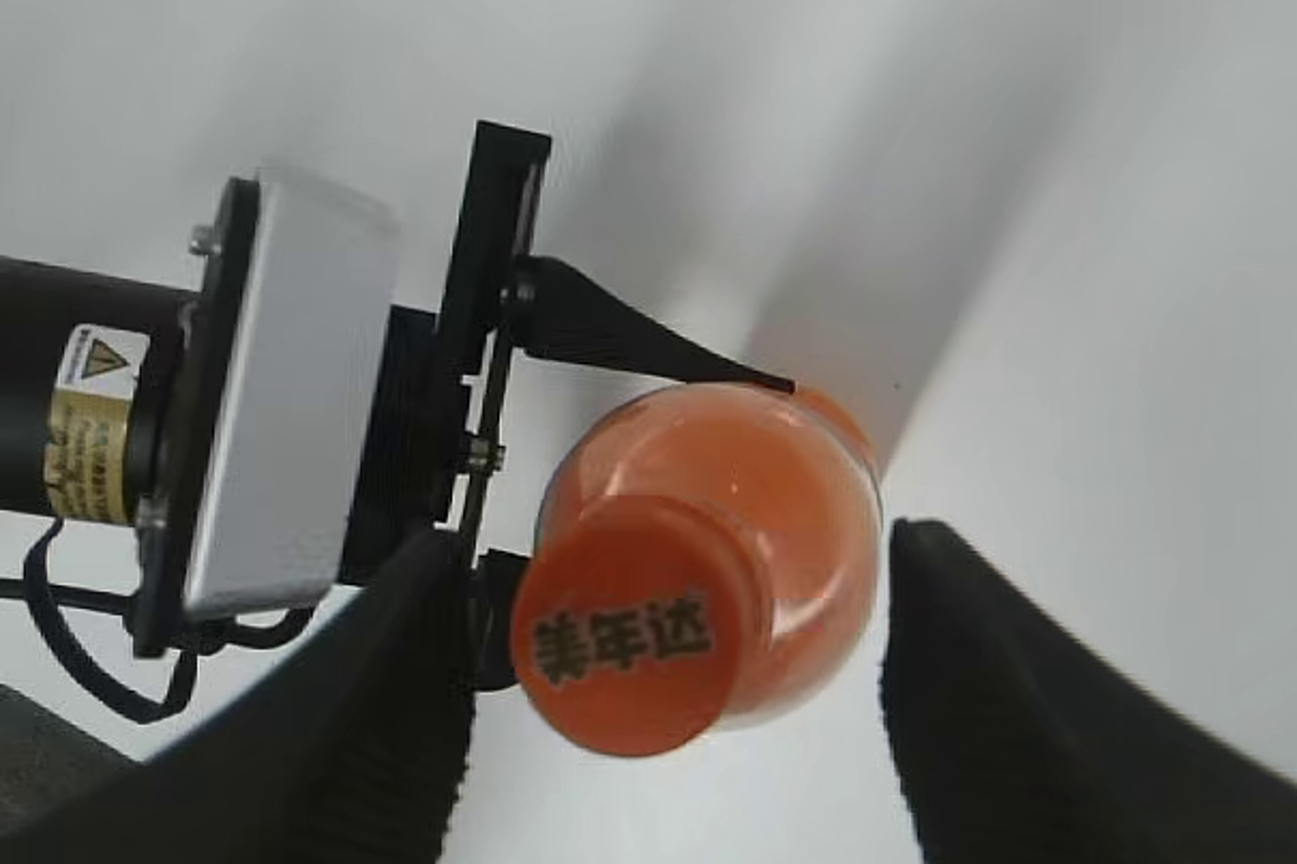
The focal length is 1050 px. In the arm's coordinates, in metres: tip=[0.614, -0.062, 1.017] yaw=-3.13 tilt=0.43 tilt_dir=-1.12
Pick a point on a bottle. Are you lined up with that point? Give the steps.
Bottle: at (697, 588)
Spot straight below the gripper: (682, 606)
Gap right in the picture ≈ 0.001 m
Gap up in the picture ≈ 0.002 m
Picture right, in the arm's axes = (cos(yaw), sin(yaw)) = (cos(-3.13), sin(-3.13)) = (-1.000, -0.012)
Picture up, in the arm's axes = (-sin(yaw), cos(yaw)) = (0.012, -1.000)
Move = gap right × picture right + gap up × picture up = 0.001 × (-1.000, -0.012) + 0.002 × (0.012, -1.000) = (-0.001, -0.002) m
New position = tip + move = (0.614, -0.062) + (-0.001, -0.002) = (0.613, -0.064) m
Distance to move = √((-0.001)² + (-0.002)²) = 0.002 m
Lined up (within 0.02 m)? 0.002 < 0.02, so yes
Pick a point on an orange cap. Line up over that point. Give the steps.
Orange cap: at (635, 620)
Spot straight below the gripper: (682, 606)
Gap right in the picture ≈ -0.006 m
Gap up in the picture ≈ -0.002 m
Picture right, in the arm's axes = (cos(yaw), sin(yaw)) = (cos(-3.13), sin(-3.13)) = (-1.000, -0.012)
Picture up, in the arm's axes = (-sin(yaw), cos(yaw)) = (0.012, -1.000)
Move = gap right × picture right + gap up × picture up = -0.006 × (-1.000, -0.012) + (-0.002) × (0.012, -1.000) = (0.006, 0.002) m
New position = tip + move = (0.614, -0.062) + (0.006, 0.002) = (0.620, -0.060) m
Distance to move = √(0.006² + 0.002²) = 0.006 m
Lined up before moving (within 0.02 m)? 0.006 < 0.02, so yes
